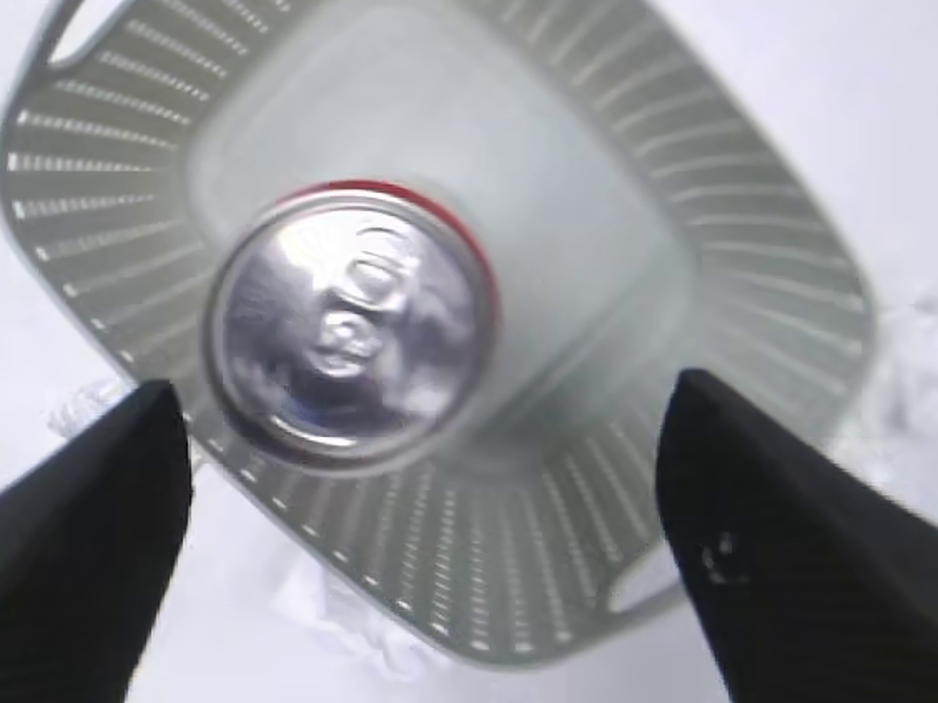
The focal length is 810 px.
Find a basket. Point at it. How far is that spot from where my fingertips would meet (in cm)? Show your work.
Where the fingertips would meet: pixel (431, 444), depth ≈ 12.1 cm
Basket: pixel (734, 220), depth ≈ 24.0 cm
Ahead = object depth - fingertip depth = 24.0 - 12.1 = 11.9 cm
Right of the fingertips ≈ 8.8 cm
Down from the fingertips ≈ -4.1 cm
Distance = sqrt(ahead^2 + right^2 + down^2) = sqrt(11.9^2 + 8.8^2 + (-4.1)^2) = 15.4 cm
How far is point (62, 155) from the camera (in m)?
0.223
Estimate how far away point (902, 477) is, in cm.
29.2
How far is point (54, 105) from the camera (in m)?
0.211
